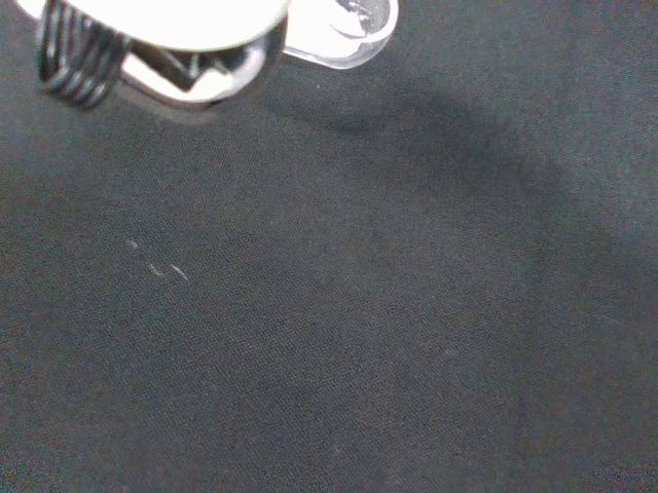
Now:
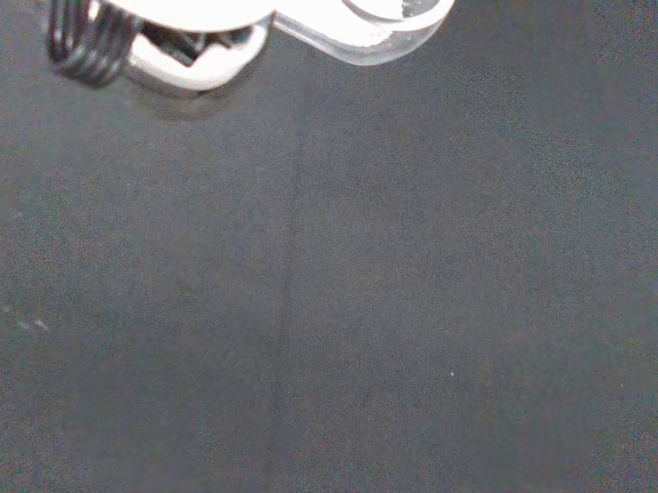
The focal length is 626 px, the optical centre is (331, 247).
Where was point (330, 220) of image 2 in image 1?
[611, 160]
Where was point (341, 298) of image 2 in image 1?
[626, 284]
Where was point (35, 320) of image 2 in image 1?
[170, 265]
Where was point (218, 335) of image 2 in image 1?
[425, 319]
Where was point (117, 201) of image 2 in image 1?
[297, 110]
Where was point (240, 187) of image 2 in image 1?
[472, 102]
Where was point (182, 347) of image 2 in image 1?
[370, 330]
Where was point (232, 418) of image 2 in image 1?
[440, 454]
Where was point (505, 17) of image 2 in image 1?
out of view
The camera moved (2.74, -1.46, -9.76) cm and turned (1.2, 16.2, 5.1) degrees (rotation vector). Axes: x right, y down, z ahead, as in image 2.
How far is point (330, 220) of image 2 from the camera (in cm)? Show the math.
In image 1: (611, 160)
Lens distortion: small
Corrected for the turn = (611, 160) rotated by (-1.2, -16.2, -5.1) degrees = (410, 164)
Disparity in x = 410 - 330 = 80 px
Pixels from centre = 410 - 331 = 79 px
Depth = (focal length * move right - pixels from centre * move ahead) / disparity = (626 * 2.74 - 79 * (-9.76)) / 80 = (1715.24 - (-771.04)) / 80 = 2486.28 / 80 = 31.1 cm
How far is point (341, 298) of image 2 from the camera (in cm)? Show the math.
In image 1: (626, 284)
Lens distortion: small
Corrected for the turn = (626, 284) rotated by (-1.2, -16.2, -5.1) degrees = (433, 277)
Disparity in x = 433 - 341 = 92 px
Pixels from centre = 433 - 331 = 102 px
Depth = (focal length * move right - pixels from centre * move ahead) / disparity = (626 * 2.74 - 102 * (-9.76)) / 92 = (1715.24 - (-995.52)) / 92 = 2710.76 / 92 = 29.5 cm
